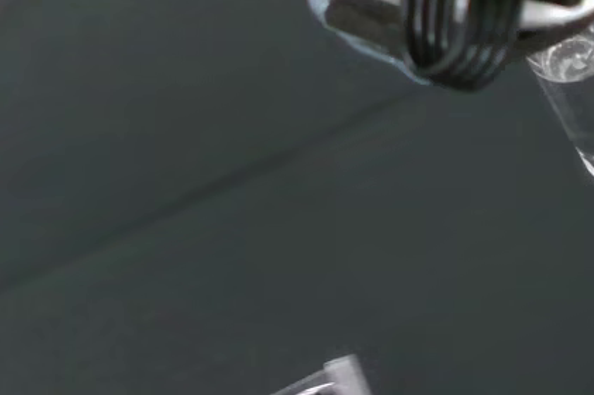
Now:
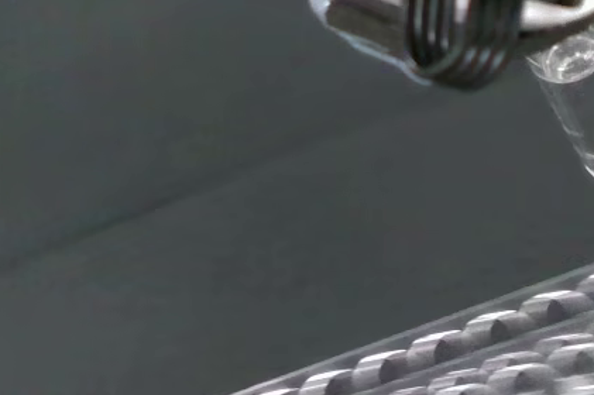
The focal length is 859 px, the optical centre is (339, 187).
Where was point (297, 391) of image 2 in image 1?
out of view
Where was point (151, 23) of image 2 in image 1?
out of view
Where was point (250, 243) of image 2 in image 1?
out of view
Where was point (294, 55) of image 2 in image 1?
[35, 175]
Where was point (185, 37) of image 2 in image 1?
out of view
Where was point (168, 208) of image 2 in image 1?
out of view
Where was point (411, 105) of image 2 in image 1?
[145, 224]
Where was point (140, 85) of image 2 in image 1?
out of view
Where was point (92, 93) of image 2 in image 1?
out of view
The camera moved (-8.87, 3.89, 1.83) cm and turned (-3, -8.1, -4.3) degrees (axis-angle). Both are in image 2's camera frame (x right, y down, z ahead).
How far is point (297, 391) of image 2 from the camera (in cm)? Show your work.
In image 1: out of view, so can't triangulate
Depth ≈ 38.6 cm
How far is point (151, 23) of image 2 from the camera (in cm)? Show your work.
In image 1: out of view, so can't triangulate
Depth ≈ 66.7 cm
